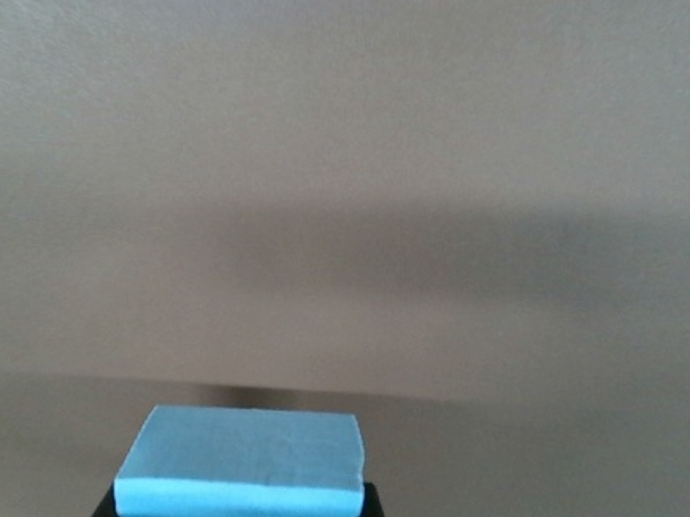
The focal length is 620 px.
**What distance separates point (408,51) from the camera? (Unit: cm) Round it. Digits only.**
20

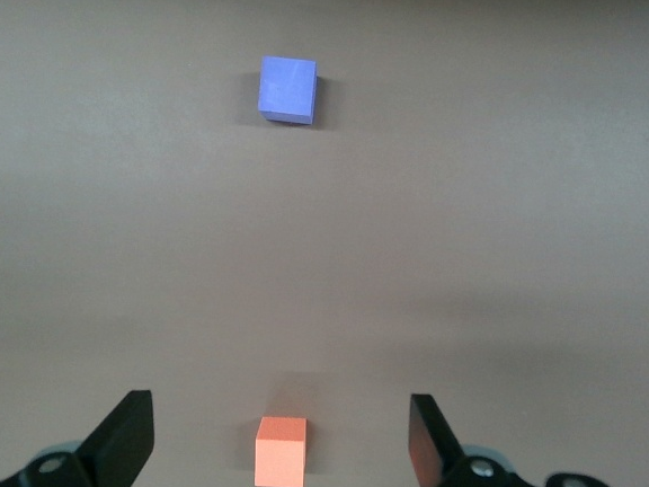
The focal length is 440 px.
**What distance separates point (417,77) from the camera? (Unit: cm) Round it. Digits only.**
54

